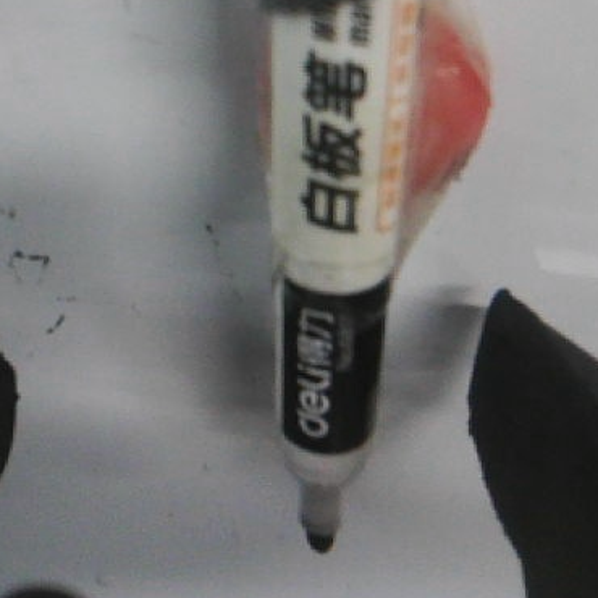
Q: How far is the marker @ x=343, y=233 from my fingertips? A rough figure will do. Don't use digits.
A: Four centimetres.
